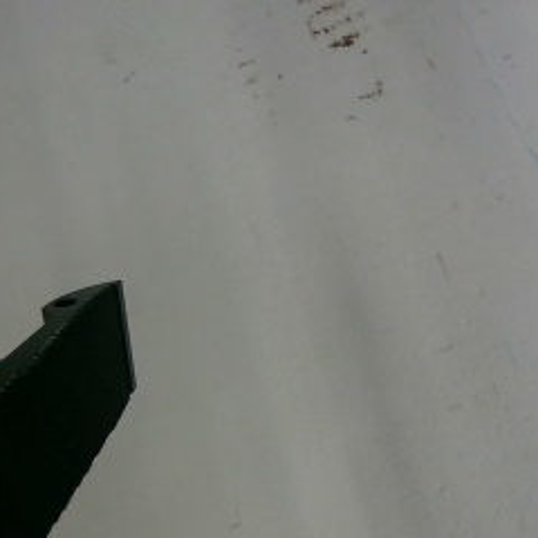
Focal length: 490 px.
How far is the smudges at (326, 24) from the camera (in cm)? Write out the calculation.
True size ≈ 3.0 cm
Endpoints: (305, 24), (362, 24)
Size in the image = 362 - 305 = 57 px
Distance = focal length * true size / size in the image = 490 * 3.0 / 57 = 25.8 cm
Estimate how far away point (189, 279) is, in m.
0.247
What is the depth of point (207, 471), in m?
0.231
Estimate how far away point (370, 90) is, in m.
0.256
